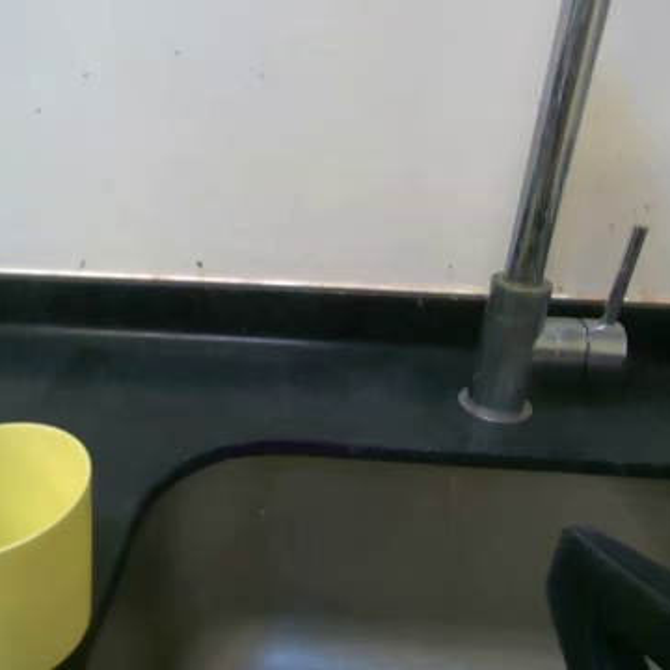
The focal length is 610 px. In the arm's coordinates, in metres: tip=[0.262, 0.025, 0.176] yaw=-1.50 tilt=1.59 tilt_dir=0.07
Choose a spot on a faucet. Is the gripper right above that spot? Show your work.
Faucet: pixel (544, 205)
Spot straight below the gripper: below the image
Gap right in the image ≈ 0.158 m
Gap up in the image ≈ 0.278 m
Image right, in the arm's axes = (cos(yaw), sin(yaw)) = (cos(-1.50), sin(-1.50)) = (0.071, -0.997)
Image up, in the arm's axes = (-sin(yaw), cos(yaw)) = (0.997, 0.071)
Move = gap right × image right + gap up × image up = 0.158 × (0.071, -0.997) + 0.278 × (0.997, 0.071) = (0.288, -0.138) m
New position = tip + move = (0.262, 0.025) + (0.288, -0.138) = (0.550, -0.113) m
Distance to move = √(0.288² + (-0.138)²) = 0.319 m
Lined up (within 0.02 m)? 0.319 ≥ 0.02, so no
